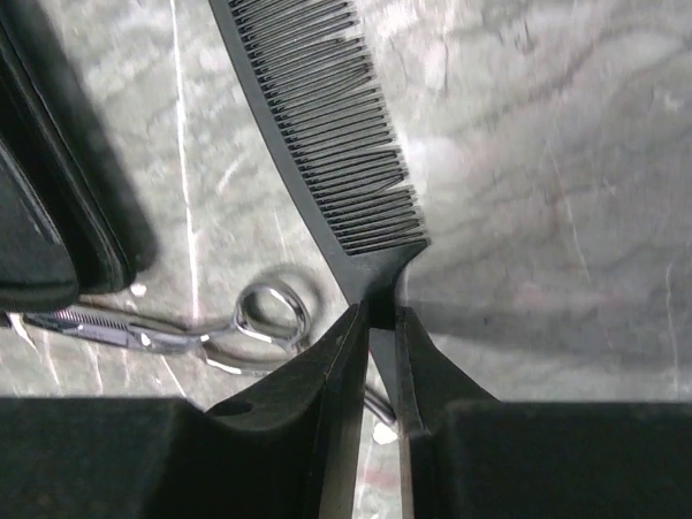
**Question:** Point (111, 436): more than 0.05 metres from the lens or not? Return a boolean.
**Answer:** False

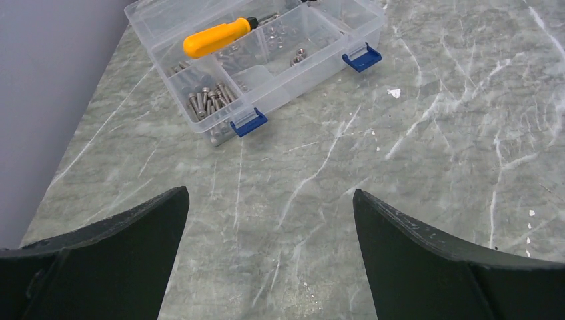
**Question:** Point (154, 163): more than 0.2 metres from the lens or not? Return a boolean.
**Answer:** True

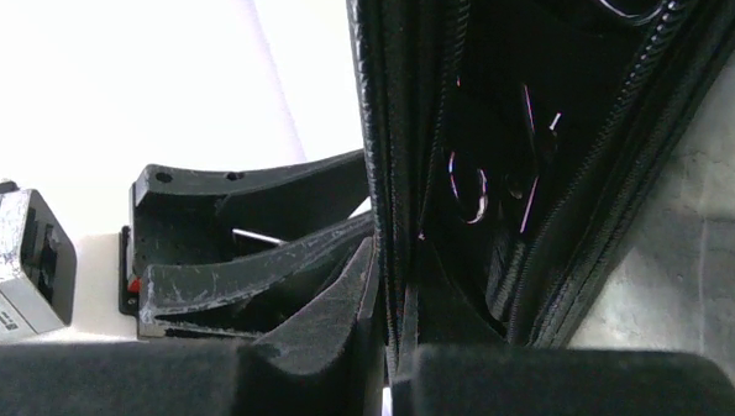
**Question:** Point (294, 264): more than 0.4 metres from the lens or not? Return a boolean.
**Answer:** False

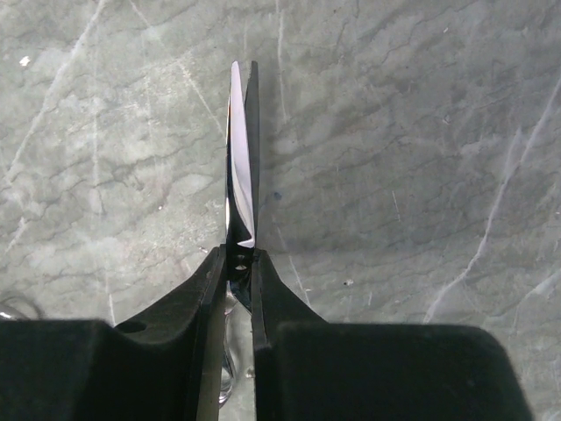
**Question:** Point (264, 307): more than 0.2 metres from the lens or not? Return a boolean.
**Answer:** False

